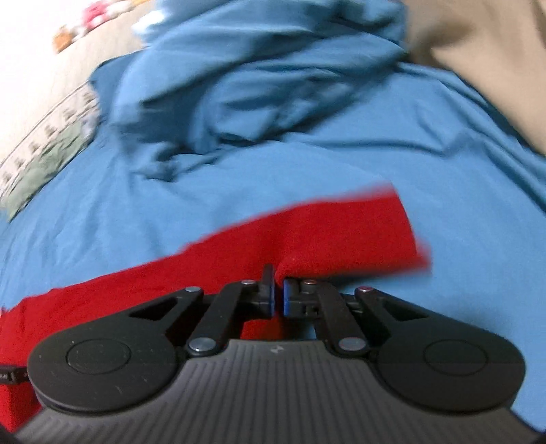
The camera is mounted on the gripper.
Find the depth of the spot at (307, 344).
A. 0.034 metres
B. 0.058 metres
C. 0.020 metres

B

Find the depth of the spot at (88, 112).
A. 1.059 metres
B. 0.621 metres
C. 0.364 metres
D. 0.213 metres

A

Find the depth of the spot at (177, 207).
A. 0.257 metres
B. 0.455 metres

A

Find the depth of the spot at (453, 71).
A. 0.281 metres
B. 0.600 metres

A

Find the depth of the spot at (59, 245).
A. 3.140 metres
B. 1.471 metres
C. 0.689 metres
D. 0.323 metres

D

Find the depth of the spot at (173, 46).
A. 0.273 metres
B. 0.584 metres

A

